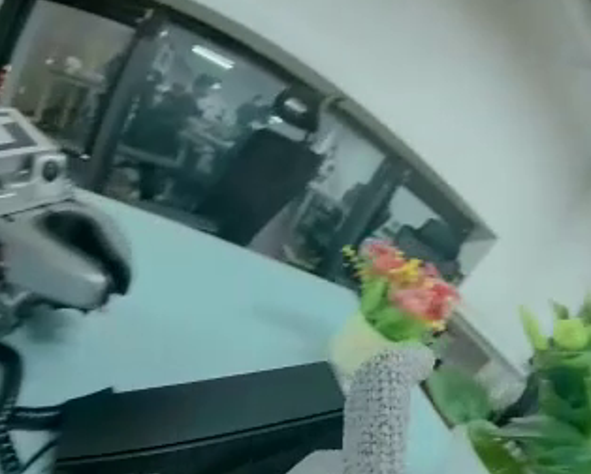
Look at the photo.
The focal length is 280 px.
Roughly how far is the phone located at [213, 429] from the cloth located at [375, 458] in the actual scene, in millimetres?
133 mm
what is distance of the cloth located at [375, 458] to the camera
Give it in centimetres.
5.2 cm
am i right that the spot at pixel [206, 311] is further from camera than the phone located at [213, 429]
yes
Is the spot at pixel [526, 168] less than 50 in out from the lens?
no
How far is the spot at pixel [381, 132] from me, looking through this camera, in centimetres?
183.9 cm
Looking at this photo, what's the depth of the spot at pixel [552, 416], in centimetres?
13.9 cm
